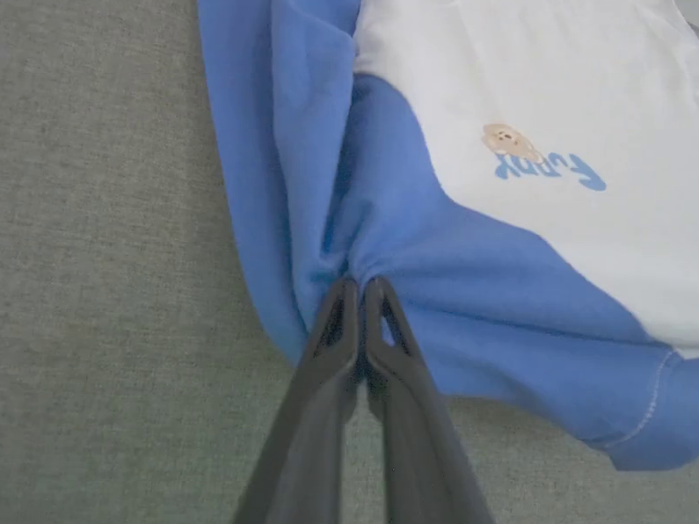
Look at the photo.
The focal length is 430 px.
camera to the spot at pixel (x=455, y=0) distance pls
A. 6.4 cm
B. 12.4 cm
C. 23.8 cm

C. 23.8 cm

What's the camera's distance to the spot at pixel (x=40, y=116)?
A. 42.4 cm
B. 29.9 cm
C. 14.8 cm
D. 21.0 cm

C. 14.8 cm

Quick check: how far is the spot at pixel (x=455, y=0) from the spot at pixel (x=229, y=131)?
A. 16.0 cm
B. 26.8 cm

A. 16.0 cm

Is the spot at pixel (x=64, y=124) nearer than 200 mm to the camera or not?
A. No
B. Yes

B. Yes

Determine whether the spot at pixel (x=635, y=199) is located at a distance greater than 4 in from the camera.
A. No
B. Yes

B. Yes

